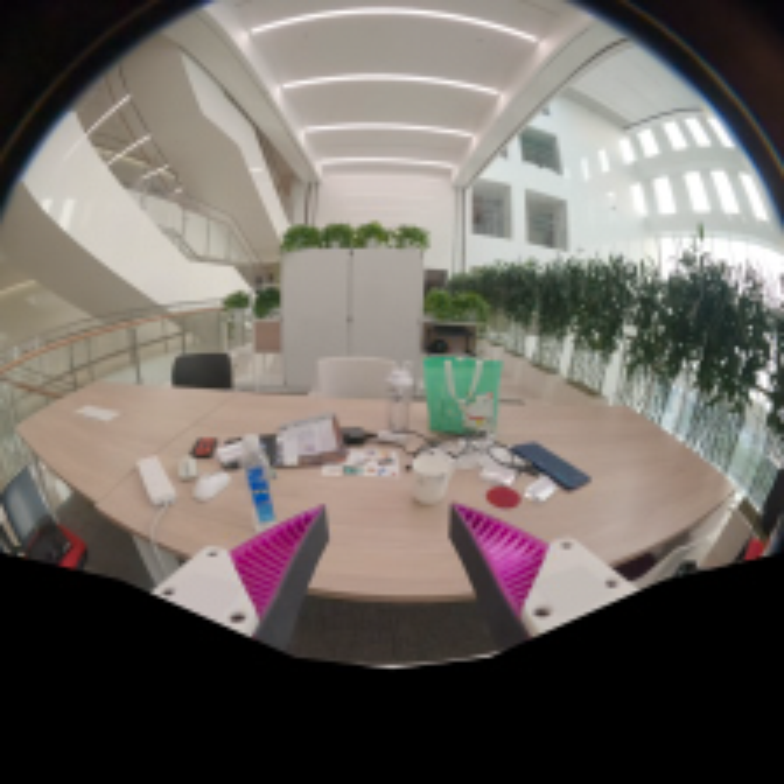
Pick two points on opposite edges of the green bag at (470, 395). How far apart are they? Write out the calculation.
True size ~ 24.3 cm
Endpoints: (428, 395), (498, 395)
Apparent size = 498 - 428 = 70 px
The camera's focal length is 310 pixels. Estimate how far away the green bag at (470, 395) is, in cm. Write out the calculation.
Depth = focal length * true size / apparent size = 310 * 24.3 / 70 = 107.6 cm
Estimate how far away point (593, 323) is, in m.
2.778
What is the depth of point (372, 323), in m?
3.340
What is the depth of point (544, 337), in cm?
373.7
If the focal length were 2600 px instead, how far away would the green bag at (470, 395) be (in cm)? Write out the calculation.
Depth = focal length * true size / apparent size = 2600 * 24.3 / 70 = 902.6 cm
